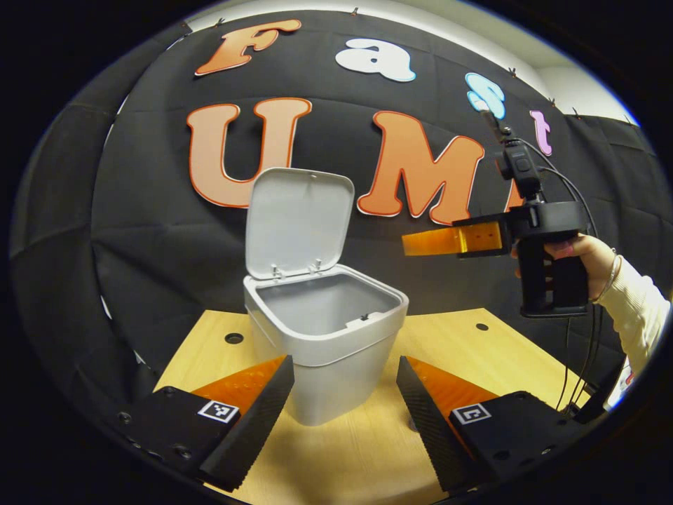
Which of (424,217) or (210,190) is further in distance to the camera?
(424,217)

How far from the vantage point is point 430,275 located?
70.4 centimetres

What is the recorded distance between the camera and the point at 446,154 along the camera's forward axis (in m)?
0.509

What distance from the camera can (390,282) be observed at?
0.686m

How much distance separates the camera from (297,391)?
0.893 feet

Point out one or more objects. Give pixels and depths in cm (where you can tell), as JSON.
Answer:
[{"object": "cream sleeve", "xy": [638, 312]}, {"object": "light wooden tabletop", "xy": [512, 358], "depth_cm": 49.7}]

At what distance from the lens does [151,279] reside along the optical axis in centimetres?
52.2

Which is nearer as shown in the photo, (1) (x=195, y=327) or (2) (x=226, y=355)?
(2) (x=226, y=355)

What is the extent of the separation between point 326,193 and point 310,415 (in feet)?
1.492

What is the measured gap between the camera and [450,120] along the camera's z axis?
0.482m

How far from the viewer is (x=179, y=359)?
16.81 inches

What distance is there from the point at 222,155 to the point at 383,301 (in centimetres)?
50.8

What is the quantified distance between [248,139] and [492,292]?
109.0 cm

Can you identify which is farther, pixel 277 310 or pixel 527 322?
pixel 527 322

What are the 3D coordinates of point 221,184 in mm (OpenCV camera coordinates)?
(-277, -190, 473)

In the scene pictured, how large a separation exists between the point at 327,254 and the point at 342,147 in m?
0.284

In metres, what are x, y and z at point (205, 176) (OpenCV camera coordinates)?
(-0.321, -0.215, 0.458)

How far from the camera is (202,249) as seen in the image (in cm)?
55.0
